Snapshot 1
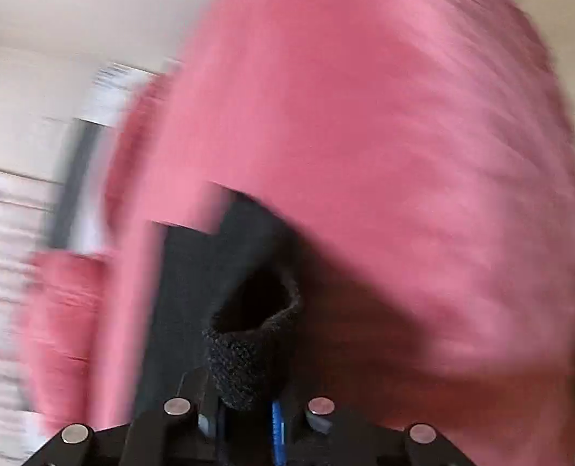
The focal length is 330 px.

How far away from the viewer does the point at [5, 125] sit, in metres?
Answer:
1.59 meters.
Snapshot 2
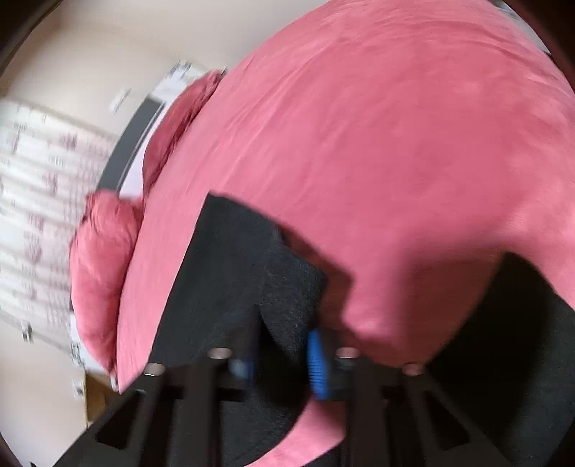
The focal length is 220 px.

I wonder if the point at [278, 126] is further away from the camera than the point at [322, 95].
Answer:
Yes.
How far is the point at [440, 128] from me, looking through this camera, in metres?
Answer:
0.09 meters.
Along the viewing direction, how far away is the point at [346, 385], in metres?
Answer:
0.06 meters.
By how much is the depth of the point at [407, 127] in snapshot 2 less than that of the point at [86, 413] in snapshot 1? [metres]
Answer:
0.86 meters.
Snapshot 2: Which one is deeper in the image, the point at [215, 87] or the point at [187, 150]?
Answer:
The point at [215, 87].
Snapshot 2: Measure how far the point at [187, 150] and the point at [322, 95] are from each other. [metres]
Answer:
0.54 meters.
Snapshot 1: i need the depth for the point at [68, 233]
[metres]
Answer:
1.68 meters.
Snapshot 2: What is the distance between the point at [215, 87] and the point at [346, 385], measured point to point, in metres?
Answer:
1.08 meters.
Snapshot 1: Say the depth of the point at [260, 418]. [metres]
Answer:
0.09 meters.
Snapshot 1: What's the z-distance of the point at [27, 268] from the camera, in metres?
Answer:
1.54 meters.
